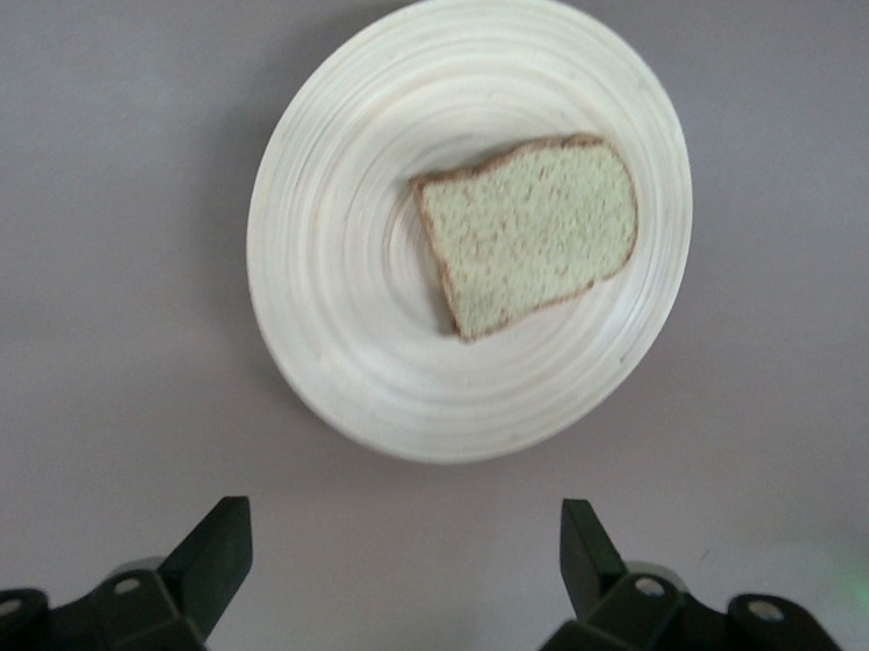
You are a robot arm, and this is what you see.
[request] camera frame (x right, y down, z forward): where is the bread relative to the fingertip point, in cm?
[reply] 7.2, -13.3, 19.0
